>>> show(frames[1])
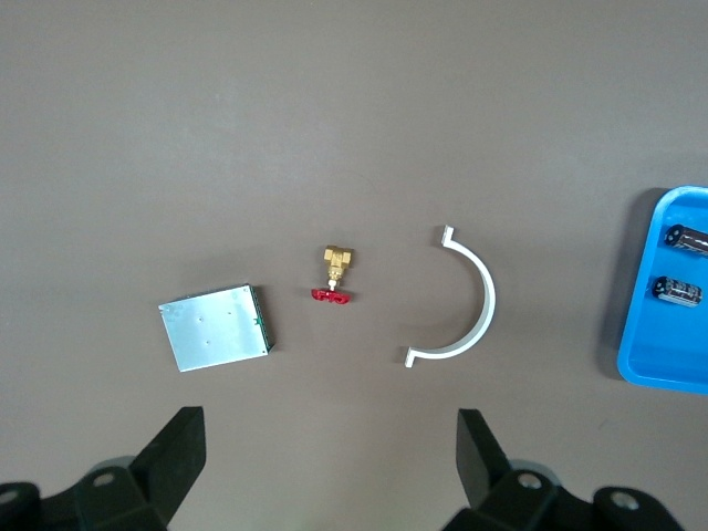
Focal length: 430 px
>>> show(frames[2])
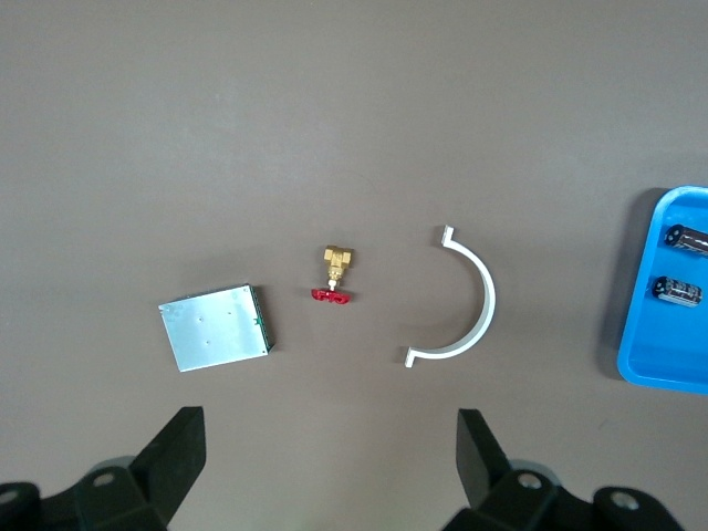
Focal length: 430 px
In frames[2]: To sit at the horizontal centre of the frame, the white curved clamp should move left.
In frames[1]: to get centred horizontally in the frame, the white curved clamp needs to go left.
